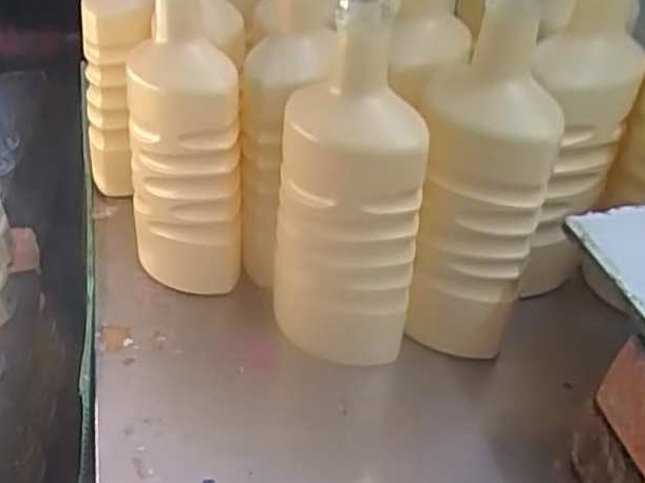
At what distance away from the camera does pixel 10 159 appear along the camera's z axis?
3.936 ft

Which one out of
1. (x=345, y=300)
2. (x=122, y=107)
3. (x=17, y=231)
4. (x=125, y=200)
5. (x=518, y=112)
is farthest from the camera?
(x=17, y=231)

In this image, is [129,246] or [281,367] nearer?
[281,367]

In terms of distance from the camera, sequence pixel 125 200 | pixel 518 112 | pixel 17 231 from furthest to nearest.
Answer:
pixel 17 231 → pixel 125 200 → pixel 518 112

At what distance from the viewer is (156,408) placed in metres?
0.467

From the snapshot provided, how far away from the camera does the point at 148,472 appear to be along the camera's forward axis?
42.1cm

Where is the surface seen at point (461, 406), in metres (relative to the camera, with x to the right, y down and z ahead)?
(0.095, 0.116, 0.506)

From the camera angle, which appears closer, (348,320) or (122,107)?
(348,320)

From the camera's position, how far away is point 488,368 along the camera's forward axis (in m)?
0.532

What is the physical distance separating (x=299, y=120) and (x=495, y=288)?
168mm

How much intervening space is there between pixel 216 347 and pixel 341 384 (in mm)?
96

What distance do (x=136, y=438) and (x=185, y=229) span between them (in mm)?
162

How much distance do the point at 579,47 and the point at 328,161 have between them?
18.4 centimetres

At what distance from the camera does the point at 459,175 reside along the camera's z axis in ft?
1.496

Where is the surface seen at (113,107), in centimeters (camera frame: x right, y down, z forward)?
(-17.4, -11.2, 58.8)

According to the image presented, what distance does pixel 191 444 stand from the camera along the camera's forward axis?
0.446 m

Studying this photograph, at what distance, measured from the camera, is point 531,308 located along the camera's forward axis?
1.918 ft

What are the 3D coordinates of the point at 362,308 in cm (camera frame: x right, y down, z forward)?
(2.5, 4.6, 48.7)

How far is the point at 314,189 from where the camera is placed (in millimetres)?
446

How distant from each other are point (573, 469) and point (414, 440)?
95mm

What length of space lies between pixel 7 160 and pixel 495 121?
39.49 inches

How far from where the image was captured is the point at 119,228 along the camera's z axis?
622 millimetres

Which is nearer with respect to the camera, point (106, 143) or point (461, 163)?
point (461, 163)
